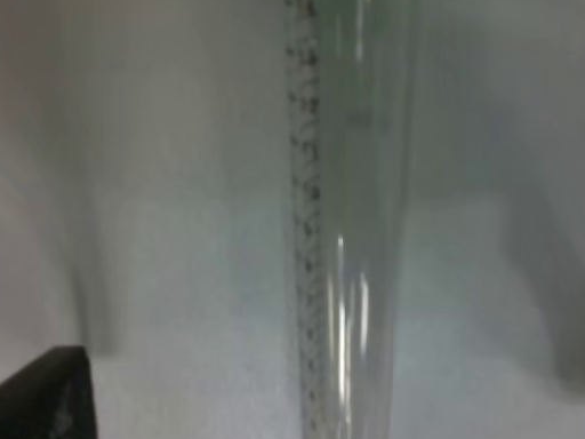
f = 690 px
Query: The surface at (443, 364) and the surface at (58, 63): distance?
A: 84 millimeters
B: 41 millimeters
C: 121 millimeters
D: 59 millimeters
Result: A
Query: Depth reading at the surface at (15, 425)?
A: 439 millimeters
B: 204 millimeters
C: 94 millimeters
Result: C
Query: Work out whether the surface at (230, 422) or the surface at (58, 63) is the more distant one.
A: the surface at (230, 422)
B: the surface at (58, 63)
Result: A
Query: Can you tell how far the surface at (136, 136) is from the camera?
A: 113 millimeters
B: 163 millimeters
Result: A
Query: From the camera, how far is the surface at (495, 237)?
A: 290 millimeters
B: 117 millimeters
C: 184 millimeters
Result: B
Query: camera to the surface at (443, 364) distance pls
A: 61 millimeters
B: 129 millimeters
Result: B
